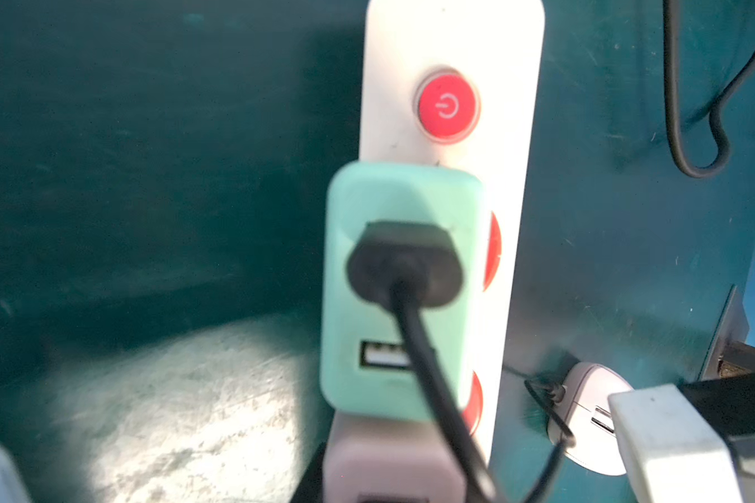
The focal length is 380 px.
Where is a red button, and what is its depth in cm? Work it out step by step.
Pixel: (448, 106)
Edges: (419, 117), (476, 98)
Apparent size = sqrt((476 - 419)**2 + (117 - 98)**2) = 60 px
Physical size ~ 1.4 cm
Depth = focal length * physical size / apparent size = 380 * 1.4 / 60 = 8.9 cm
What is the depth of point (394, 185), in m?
0.07
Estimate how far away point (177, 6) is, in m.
0.09
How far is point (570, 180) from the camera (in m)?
0.20
